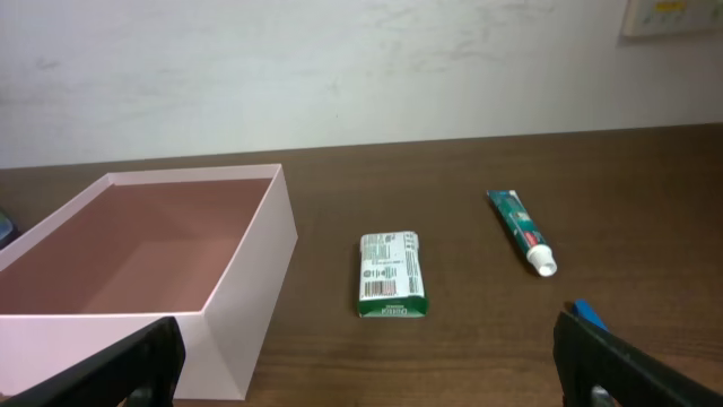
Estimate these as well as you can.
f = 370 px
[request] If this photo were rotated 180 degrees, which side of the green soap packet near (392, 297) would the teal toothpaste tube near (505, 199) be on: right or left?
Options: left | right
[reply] left
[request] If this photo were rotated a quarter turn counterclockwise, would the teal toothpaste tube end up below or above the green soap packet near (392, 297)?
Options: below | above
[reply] above
